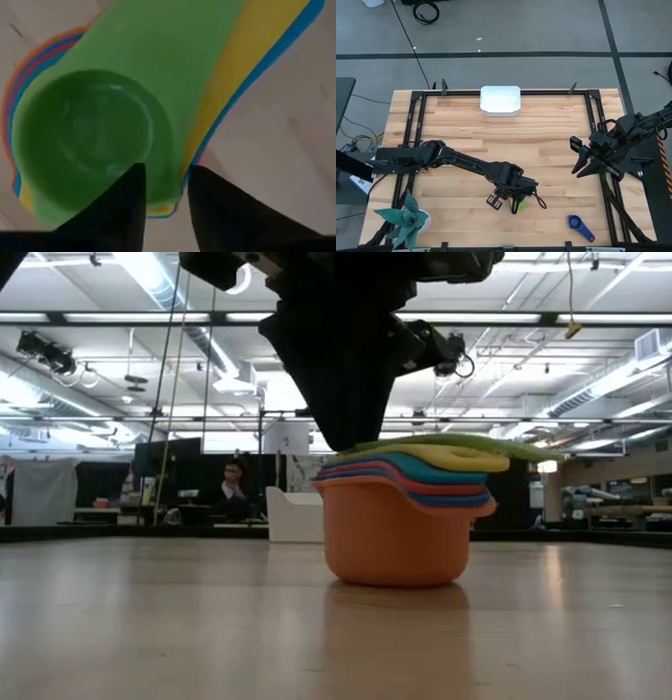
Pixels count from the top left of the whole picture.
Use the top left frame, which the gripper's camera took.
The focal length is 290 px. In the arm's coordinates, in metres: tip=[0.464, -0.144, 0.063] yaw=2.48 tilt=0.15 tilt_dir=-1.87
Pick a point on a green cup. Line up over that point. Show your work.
Green cup: pixel (92, 139)
Spot straight below the gripper: (172, 175)
Error right in the image: about -0.037 m
Error up in the image: about 0.010 m
Image right, in the arm's axes = (cos(yaw), sin(yaw)) = (cos(2.48), sin(2.48)) = (-0.789, 0.614)
Image up, in the arm's axes = (-sin(yaw), cos(yaw)) = (-0.614, -0.789)
Move = error right * image right + error up * image up = -0.037 * (-0.789, 0.614) + 0.010 * (-0.614, -0.789) = (0.023, -0.031) m
Target = tip + move = (0.464, -0.144) + (0.023, -0.031) = (0.487, -0.175) m
Distance to move = sqrt(0.023^2 + (-0.031)^2) = 0.039 m
Lined up already (within 0.02 m)? 0.039 >= 0.02, so no
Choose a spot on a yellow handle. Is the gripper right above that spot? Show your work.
Yellow handle: pixel (276, 19)
Spot straight below the gripper: (172, 175)
Error right in the image: about 0.035 m
Error up in the image: about 0.058 m
Image right, in the arm's axes = (cos(yaw), sin(yaw)) = (cos(2.48), sin(2.48)) = (-0.789, 0.614)
Image up, in the arm's axes = (-sin(yaw), cos(yaw)) = (-0.614, -0.789)
Move = error right * image right + error up * image up = 0.035 * (-0.789, 0.614) + 0.058 * (-0.614, -0.789) = (-0.063, -0.024) m
Target = tip + move = (0.464, -0.144) + (-0.063, -0.024) = (0.401, -0.168) m
Distance to move = sqrt((-0.063)^2 + (-0.024)^2) = 0.067 m
Lined up (within 0.02 m)? 0.067 >= 0.02, so no
